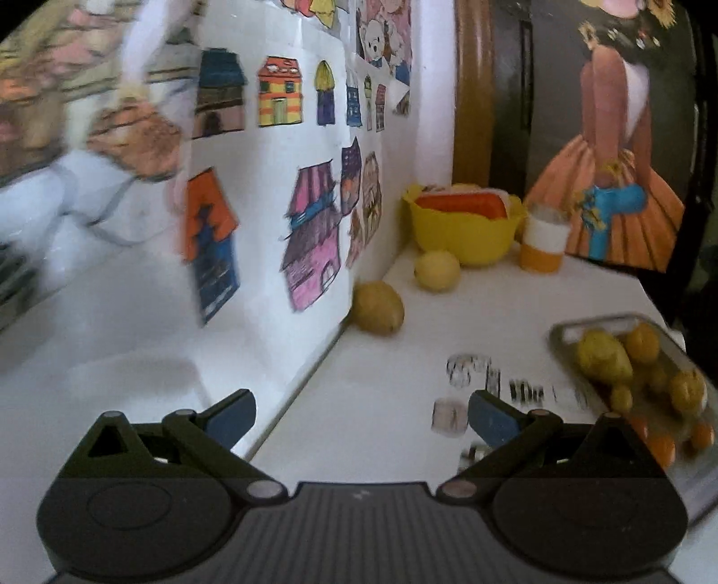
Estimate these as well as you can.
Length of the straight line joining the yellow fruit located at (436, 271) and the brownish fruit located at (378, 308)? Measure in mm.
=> About 126 millimetres apart.
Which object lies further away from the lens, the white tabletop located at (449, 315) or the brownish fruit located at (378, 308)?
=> The white tabletop is further away.
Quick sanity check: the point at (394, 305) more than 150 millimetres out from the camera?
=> yes
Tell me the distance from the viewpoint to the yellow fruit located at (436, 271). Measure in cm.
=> Estimated at 42.6 centimetres.
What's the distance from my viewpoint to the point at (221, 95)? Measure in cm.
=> Depth: 13.0 centimetres.
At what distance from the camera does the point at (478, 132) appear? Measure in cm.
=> It's 53.8 centimetres away.
